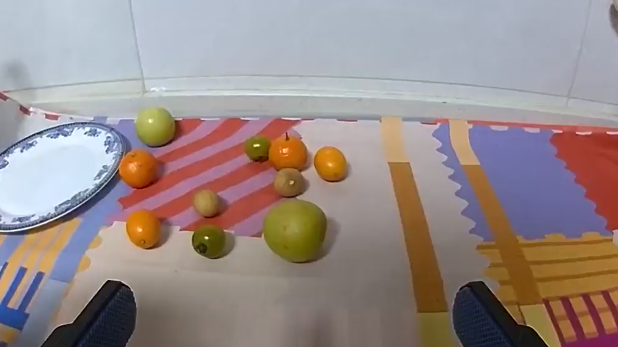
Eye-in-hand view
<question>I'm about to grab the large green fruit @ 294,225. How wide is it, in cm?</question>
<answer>4.8 cm.</answer>
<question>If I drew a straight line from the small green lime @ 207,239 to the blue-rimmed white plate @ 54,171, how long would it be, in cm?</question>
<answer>25.6 cm.</answer>
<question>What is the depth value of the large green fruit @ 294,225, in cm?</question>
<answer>28.4 cm.</answer>
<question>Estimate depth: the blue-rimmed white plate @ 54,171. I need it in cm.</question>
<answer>40.7 cm.</answer>
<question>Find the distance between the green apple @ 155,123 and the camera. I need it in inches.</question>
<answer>17.0 in.</answer>
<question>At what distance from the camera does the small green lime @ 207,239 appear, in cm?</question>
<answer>29.5 cm.</answer>
